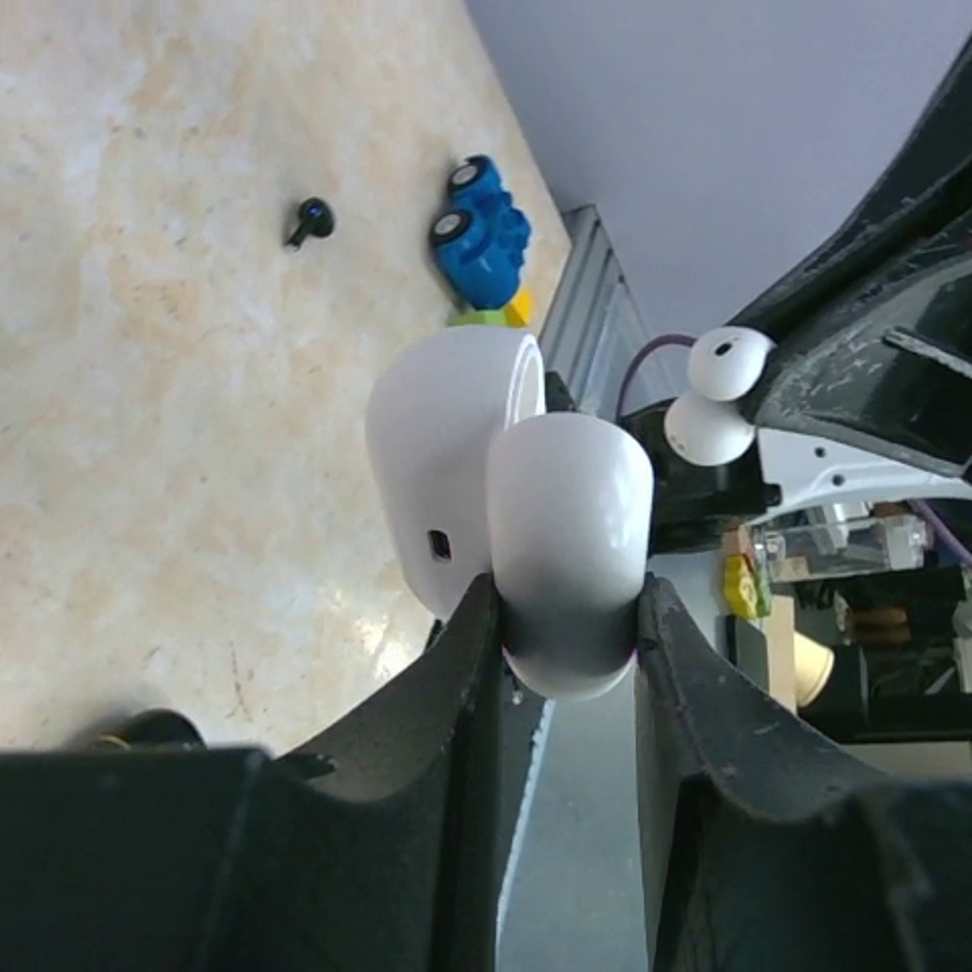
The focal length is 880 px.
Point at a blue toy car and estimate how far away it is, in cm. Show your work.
Location: (480, 233)
Opposite edges: (447, 185), (513, 294)
Span in the image = √((513 − 447)² + (294 − 185)²) = 127 px
Actual span ≈ 7.9 cm
Distance from the camera = focal length × actual span / span in the image = 880 × 7.9 / 127 = 54.7 cm
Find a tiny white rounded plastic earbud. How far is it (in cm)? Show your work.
Location: (730, 353)
Opposite edges: (710, 397), (741, 329)
Span in the image = √((741 − 710)² + (397 − 329)²) = 75 px
Actual span ≈ 1.4 cm
Distance from the camera = focal length × actual span / span in the image = 880 × 1.4 / 75 = 16.4 cm
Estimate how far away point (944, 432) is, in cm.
20.8
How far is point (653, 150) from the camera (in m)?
0.716
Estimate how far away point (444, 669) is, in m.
0.102
